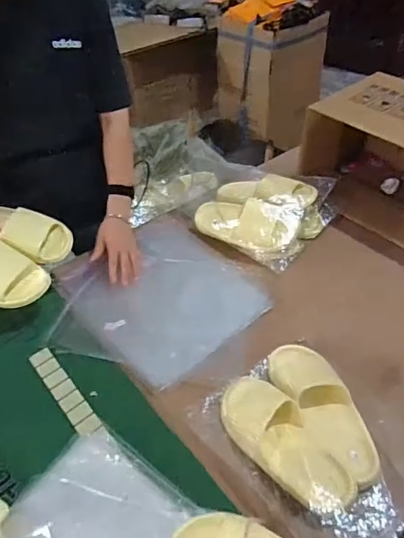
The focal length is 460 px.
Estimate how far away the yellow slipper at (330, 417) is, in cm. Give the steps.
Opposite edges: (280, 346), (380, 477)
Physical size across the view ≈ 27.6 cm
Size in the image = √((380 - 280)² + (477 - 346)²) = 165 px
Depth = focal length × physical size / size in the image = 460 × 27.6 / 165 = 76.9 cm
